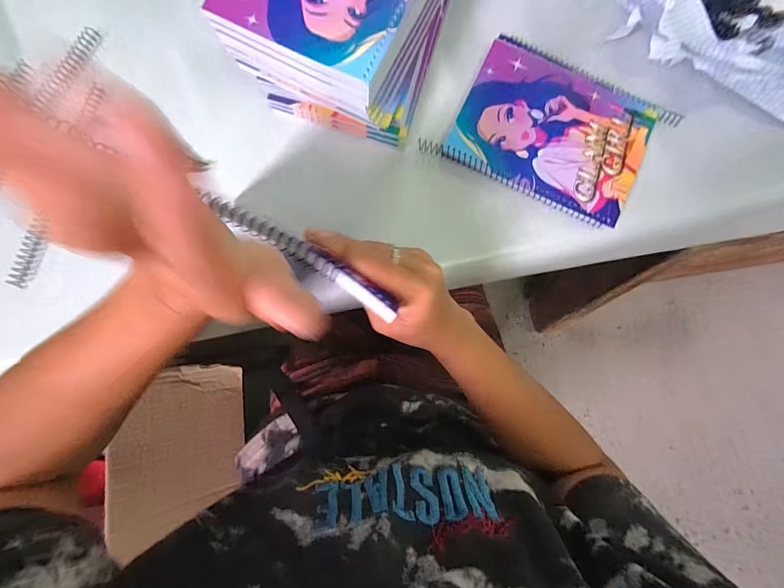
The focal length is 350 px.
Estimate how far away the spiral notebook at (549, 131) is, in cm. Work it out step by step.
Edges: (418, 145), (681, 115)
Physical size ≈ 28.5 cm
Size in the image = √((681 − 418)² + (145 − 115)²) = 265 px
Depth = focal length × physical size / size in the image = 350 × 28.5 / 265 = 37.6 cm
